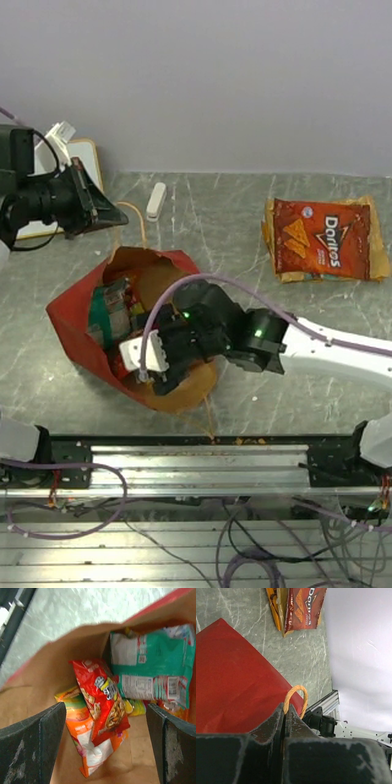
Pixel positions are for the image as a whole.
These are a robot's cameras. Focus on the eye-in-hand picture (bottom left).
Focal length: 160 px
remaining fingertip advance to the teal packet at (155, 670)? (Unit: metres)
0.102 metres.
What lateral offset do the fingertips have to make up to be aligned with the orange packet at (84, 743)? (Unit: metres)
Left: 0.041 metres.
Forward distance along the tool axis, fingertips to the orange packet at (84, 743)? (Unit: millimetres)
13 millimetres.
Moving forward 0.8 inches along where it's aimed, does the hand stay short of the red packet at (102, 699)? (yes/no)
Yes.
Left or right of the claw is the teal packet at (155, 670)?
Right.
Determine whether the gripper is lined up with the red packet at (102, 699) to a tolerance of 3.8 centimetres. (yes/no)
No.
